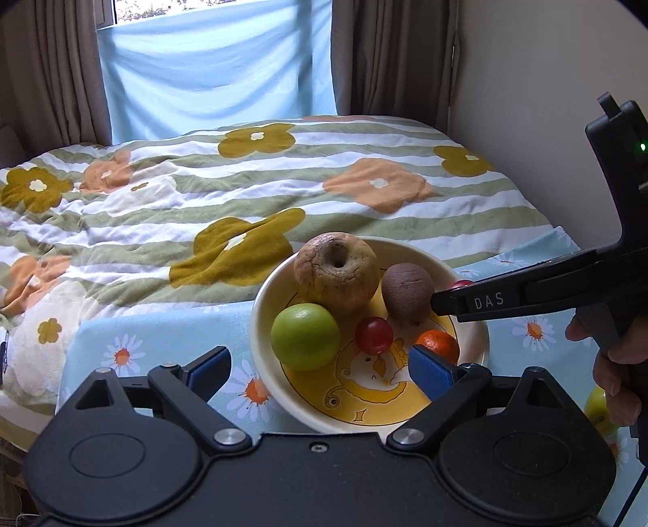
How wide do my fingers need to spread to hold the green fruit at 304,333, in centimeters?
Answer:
5.1 centimeters.
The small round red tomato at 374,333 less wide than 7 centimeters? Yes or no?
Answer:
Yes.
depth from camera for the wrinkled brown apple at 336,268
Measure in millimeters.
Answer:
241 millimeters.
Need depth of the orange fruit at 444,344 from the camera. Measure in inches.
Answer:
8.5 inches.
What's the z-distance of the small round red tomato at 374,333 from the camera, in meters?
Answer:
0.235 meters.
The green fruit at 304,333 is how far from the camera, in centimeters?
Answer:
21.1 centimeters.
